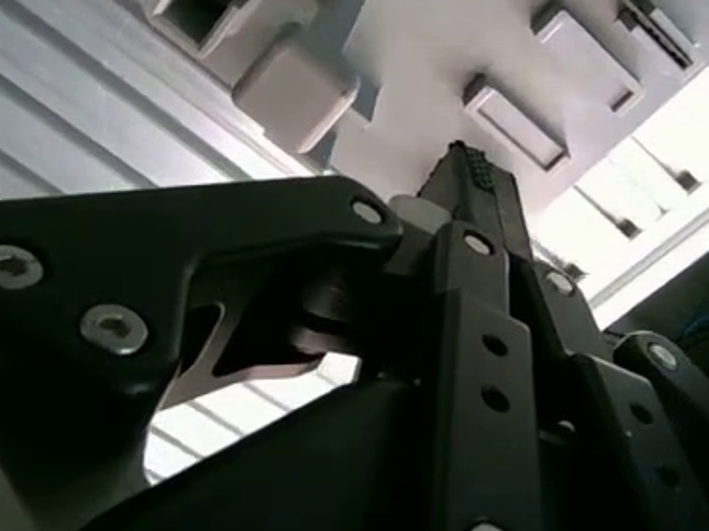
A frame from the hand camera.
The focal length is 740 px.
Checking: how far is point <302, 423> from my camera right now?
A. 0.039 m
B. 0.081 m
B
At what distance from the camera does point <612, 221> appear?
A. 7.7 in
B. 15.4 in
B
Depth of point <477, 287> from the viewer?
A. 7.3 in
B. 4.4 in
B
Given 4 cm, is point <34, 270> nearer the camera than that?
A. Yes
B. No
B
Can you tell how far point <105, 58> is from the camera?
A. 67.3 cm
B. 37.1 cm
B
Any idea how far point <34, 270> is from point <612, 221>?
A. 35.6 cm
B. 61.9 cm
A
